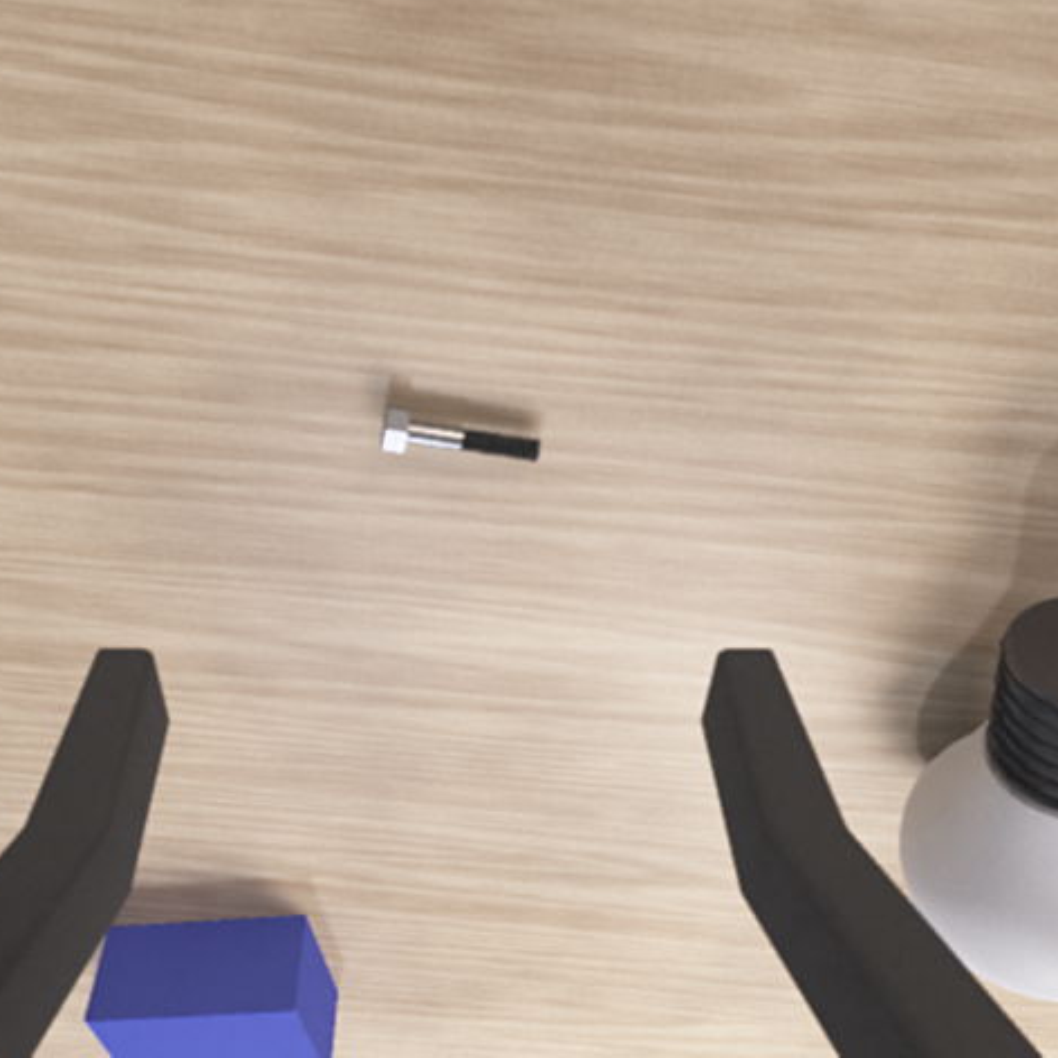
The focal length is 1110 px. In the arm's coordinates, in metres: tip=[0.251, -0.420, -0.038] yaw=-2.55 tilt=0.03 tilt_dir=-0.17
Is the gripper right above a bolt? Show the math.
Bolt: at (453, 438)
Where the gripper would land: (443, 392)
Error right in the image ≈ 0.002 m
Error up in the image ≈ -0.005 m
Image right, in the arm's axes = (cos(yaw), sin(yaw)) = (cos(-2.55), sin(-2.55)) = (-0.830, -0.558)
Image up, in the arm's axes = (-sin(yaw), cos(yaw)) = (0.558, -0.830)
Move = error right × image right + error up × image up = 0.002 × (-0.830, -0.558) + (-0.005) × (0.558, -0.830) = (-0.004, 0.003) m
New position = tip + move = (0.251, -0.420) + (-0.004, 0.003) = (0.247, -0.417) m
Length of the move = √((-0.004)² + 0.003²) = 0.005 m
Lined up (within 0.02 m)? 0.005 < 0.02, so yes
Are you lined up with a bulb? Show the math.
Bulb: at (1045, 810)
Where the gripper would land: (443, 392)
Error right in the image ≈ 0.097 m
Error up in the image ≈ -0.056 m
Image right, in the arm's axes = (cos(yaw), sin(yaw)) = (cos(-2.55), sin(-2.55)) = (-0.830, -0.558)
Image up, in the arm's axes = (-sin(yaw), cos(yaw)) = (0.558, -0.830)
Move = error right × image right + error up × image up = 0.097 × (-0.830, -0.558) + (-0.056) × (0.558, -0.830) = (-0.112, -0.008) m
New position = tip + move = (0.251, -0.420) + (-0.112, -0.008) = (0.139, -0.428) m
Length of the move = √((-0.112)² + (-0.008)²) = 0.112 m
Lined up (within 0.02 m)? 0.112 ≥ 0.02, so no
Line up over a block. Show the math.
Block: at (214, 991)
Where the gripper would land: (443, 392)
Error right in the image ≈ -0.052 m
Error up in the image ≈ -0.152 m
Image right, in the arm's axes = (cos(yaw), sin(yaw)) = (cos(-2.55), sin(-2.55)) = (-0.830, -0.558)
Image up, in the arm's axes = (-sin(yaw), cos(yaw)) = (0.558, -0.830)
Move = error right × image right + error up × image up = -0.052 × (-0.830, -0.558) + (-0.152) × (0.558, -0.830) = (-0.042, 0.155) m
New position = tip + move = (0.251, -0.420) + (-0.042, 0.155) = (0.209, -0.265) m
Length of the move = √((-0.042)² + 0.155²) = 0.161 m
Lined up already (within 0.02 m)? 0.161 ≥ 0.02, so no
